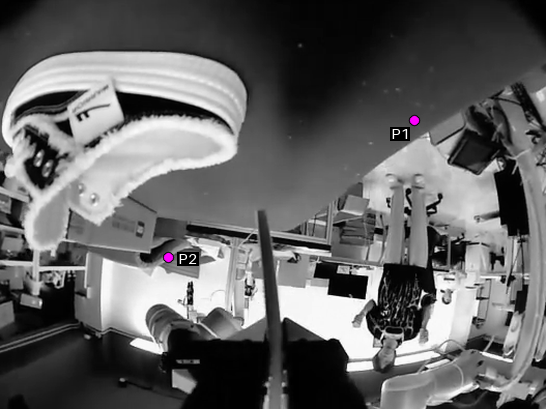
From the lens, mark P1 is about 0.13 metres away.
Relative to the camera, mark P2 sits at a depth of 1.98 metres.
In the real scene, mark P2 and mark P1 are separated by 2.27 metres, point to point.
